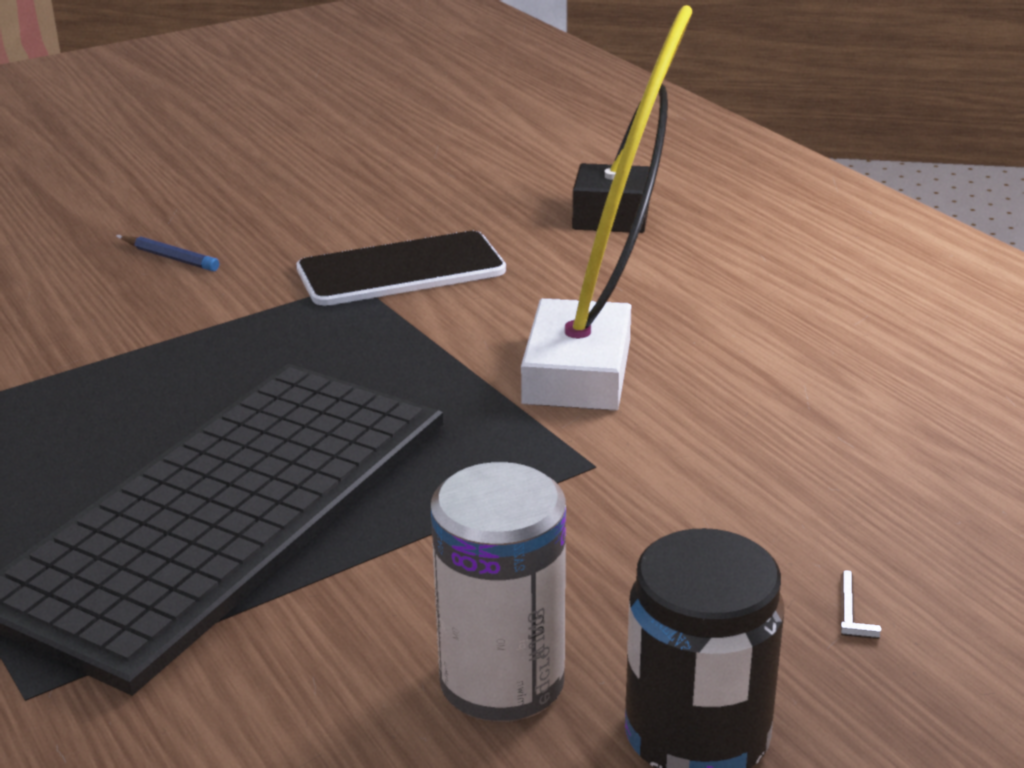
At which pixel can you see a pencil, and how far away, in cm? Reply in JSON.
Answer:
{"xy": [173, 252], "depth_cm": 122.4}

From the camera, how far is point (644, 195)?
1063mm

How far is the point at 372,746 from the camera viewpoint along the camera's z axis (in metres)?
0.757

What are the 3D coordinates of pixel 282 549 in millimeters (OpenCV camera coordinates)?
(-134, 97, 875)

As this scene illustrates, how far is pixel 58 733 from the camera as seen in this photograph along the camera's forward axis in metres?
0.767

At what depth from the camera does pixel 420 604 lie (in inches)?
33.52

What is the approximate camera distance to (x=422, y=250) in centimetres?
121.9

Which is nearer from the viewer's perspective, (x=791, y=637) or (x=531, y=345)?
(x=791, y=637)

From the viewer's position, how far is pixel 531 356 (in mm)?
1022

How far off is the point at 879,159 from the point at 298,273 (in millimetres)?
2758

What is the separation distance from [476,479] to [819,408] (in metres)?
0.362

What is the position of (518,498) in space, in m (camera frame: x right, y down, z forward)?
(0.003, 0.056, 0.729)

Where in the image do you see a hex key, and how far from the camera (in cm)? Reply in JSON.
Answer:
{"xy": [849, 612], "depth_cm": 83.1}

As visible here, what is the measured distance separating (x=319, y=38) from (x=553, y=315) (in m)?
0.769

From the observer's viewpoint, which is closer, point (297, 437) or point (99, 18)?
point (297, 437)

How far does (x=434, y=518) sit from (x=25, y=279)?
2.017 ft

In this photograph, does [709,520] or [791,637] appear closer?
[791,637]

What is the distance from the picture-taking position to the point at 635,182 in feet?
4.125

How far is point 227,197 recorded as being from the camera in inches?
52.63
